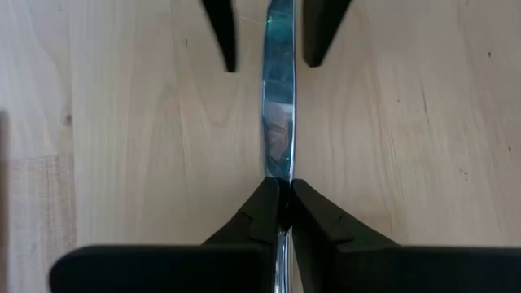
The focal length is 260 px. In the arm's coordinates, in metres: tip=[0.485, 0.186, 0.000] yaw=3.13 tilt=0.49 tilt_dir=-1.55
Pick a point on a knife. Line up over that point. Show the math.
Knife: pixel (277, 122)
Where the gripper would land: (284, 189)
Error right in the image: about -0.003 m
Error up in the image: about 0.027 m
Image right, in the arm's axes = (cos(yaw), sin(yaw)) = (cos(3.13), sin(3.13)) = (-1.000, 0.012)
Image up, in the arm's axes = (-sin(yaw), cos(yaw)) = (-0.012, -1.000)
Move = error right * image right + error up * image up = -0.003 * (-1.000, 0.012) + 0.027 * (-0.012, -1.000) = (0.003, -0.027) m
Target = tip + move = (0.485, 0.186) + (0.003, -0.027) = (0.488, 0.159) m
Length of the move = sqrt(0.003^2 + (-0.027)^2) = 0.027 m
Already lined up (within 0.02 m)? 0.027 >= 0.02, so no
